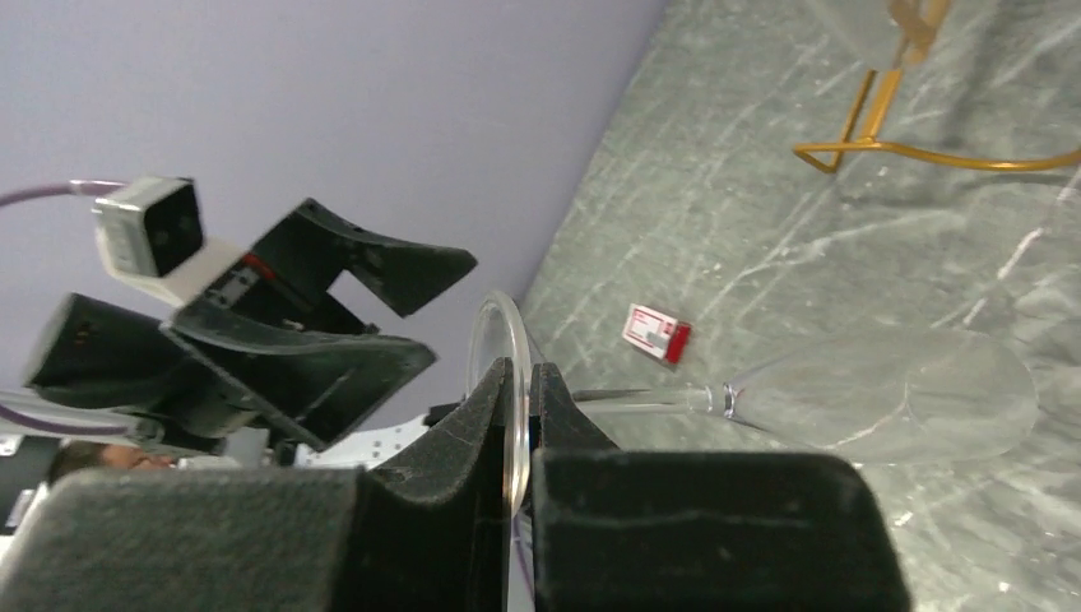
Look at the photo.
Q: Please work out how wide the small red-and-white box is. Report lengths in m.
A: My estimate is 0.036 meters.
